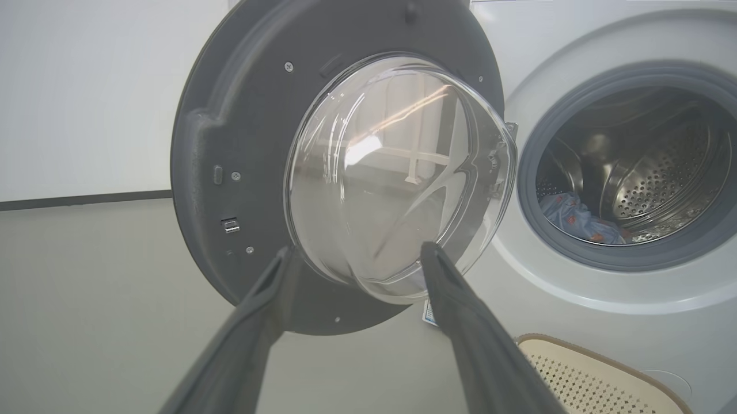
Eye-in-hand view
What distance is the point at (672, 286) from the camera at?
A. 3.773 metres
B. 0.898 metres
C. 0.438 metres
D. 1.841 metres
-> C
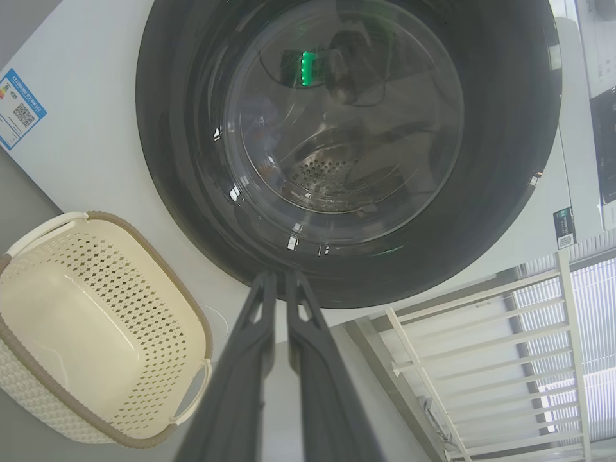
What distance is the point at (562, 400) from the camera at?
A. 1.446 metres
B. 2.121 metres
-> A
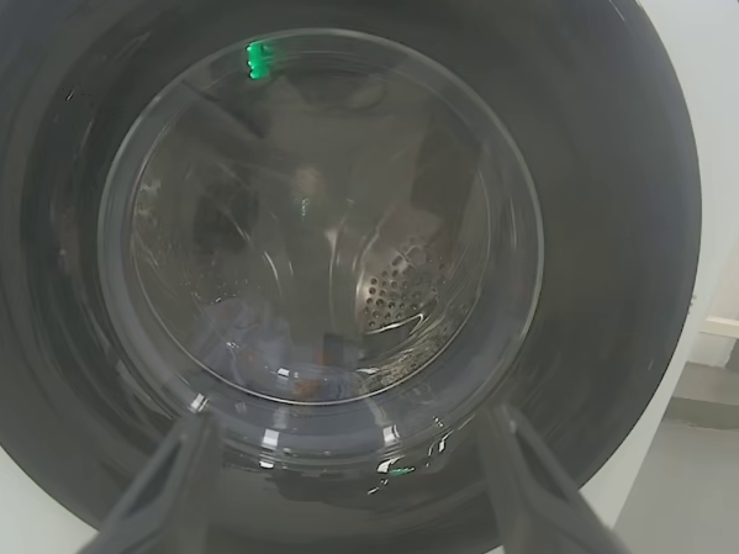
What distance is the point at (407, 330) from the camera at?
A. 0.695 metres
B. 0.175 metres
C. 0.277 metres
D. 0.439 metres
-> D
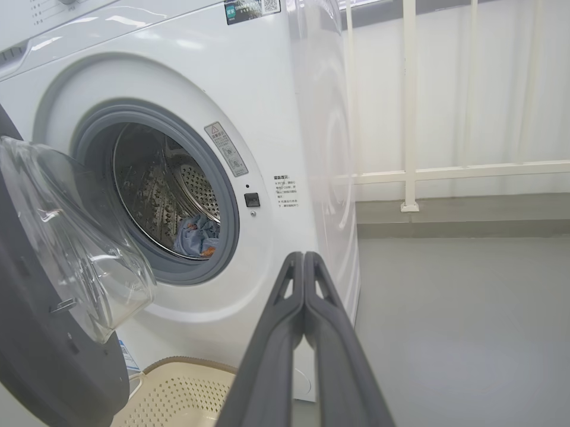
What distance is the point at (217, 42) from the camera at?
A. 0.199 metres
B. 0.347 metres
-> B
